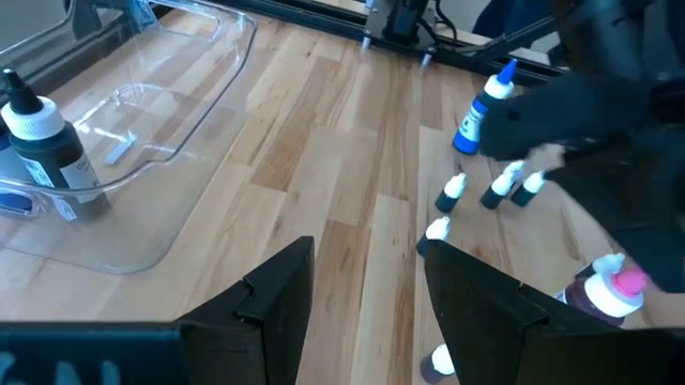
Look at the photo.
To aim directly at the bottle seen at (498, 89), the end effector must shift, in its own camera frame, up.
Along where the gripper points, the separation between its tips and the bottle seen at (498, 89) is 300 millimeters.
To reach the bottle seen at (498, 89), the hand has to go right.
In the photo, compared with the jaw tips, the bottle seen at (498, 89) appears higher.
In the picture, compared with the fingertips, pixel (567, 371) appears lower.
